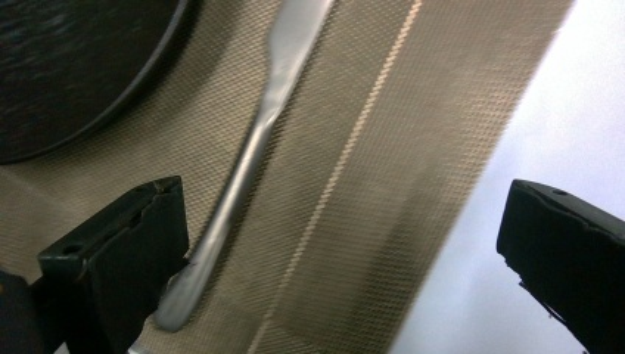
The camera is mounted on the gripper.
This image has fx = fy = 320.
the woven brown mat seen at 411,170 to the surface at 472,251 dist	1.7 inches
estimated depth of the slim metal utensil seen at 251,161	5.7 inches
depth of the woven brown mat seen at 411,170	5.4 inches
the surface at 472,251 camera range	5.4 inches
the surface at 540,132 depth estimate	5.1 inches
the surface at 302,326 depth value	5.7 inches
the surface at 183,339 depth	6.0 inches
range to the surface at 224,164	5.8 inches
